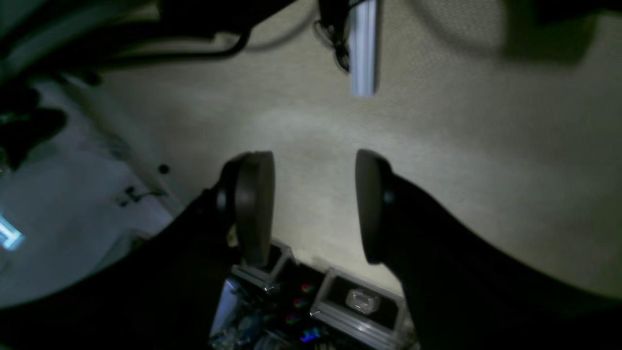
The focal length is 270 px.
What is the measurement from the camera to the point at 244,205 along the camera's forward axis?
0.274 ft
